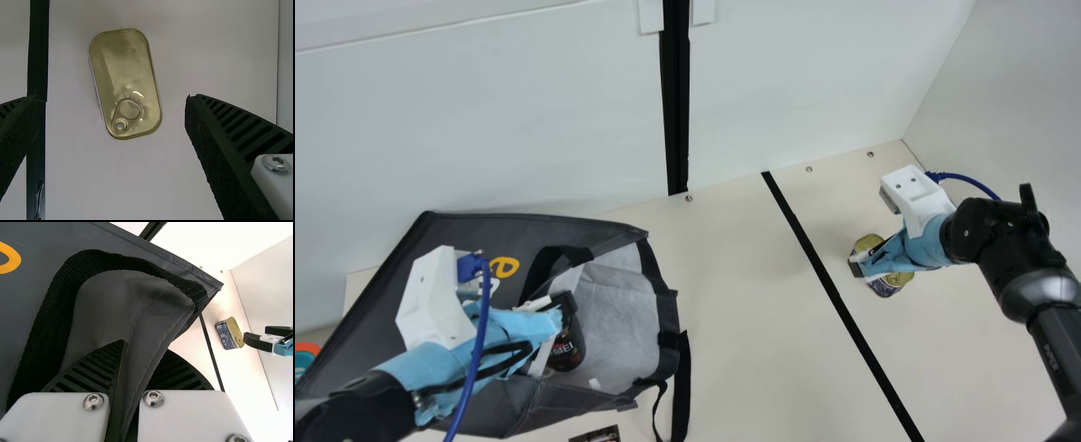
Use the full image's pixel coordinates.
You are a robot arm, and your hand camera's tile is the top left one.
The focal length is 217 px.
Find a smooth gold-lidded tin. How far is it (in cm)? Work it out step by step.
Position in the image: (121, 60)
Endpoints: (114, 30), (136, 136)
Apparent span = sqrt((136 - 114)**2 + (136 - 30)**2) = 108 px
Real span ~ 9.9 cm
Depth = focal length * real span / apparent span = 217 * 9.9 / 108 = 19.9 cm
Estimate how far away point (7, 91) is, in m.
0.22
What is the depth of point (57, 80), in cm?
22.9
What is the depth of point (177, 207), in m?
0.26
